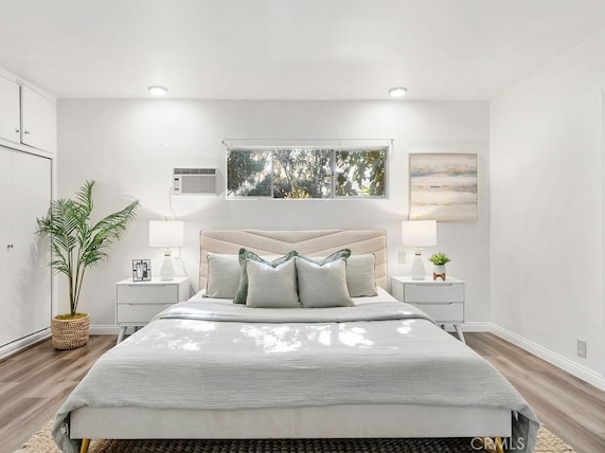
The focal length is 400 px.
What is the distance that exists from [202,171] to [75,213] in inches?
52.5

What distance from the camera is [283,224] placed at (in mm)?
4391

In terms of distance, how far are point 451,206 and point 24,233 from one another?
173 inches

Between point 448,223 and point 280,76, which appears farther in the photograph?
point 448,223

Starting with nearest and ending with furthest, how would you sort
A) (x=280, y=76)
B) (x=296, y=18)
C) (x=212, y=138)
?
(x=296, y=18)
(x=280, y=76)
(x=212, y=138)

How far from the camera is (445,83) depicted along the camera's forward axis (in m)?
3.93

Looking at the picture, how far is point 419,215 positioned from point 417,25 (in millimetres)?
2127

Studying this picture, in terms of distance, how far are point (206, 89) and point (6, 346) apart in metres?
3.04

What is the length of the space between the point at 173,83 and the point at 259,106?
0.94 metres

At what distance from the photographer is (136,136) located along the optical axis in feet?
14.2

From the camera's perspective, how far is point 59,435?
74.5 inches

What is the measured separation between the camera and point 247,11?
102 inches

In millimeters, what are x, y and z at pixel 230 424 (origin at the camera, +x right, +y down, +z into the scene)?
(-352, 966, 1936)

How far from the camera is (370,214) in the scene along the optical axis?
443cm

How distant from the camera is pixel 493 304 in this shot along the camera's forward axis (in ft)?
14.6

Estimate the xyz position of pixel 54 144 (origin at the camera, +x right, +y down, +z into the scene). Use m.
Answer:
(-2.69, -0.89, 4.26)

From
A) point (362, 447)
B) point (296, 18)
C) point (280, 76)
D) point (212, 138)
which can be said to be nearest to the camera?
point (362, 447)

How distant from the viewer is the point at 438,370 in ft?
6.61

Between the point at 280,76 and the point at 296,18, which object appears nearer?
the point at 296,18

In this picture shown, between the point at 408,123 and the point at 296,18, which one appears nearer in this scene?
the point at 296,18

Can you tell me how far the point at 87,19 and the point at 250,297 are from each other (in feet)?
7.53

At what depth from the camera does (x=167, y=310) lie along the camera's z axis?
9.77 feet

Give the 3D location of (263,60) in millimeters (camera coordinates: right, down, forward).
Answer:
(-332, -1394, 3354)
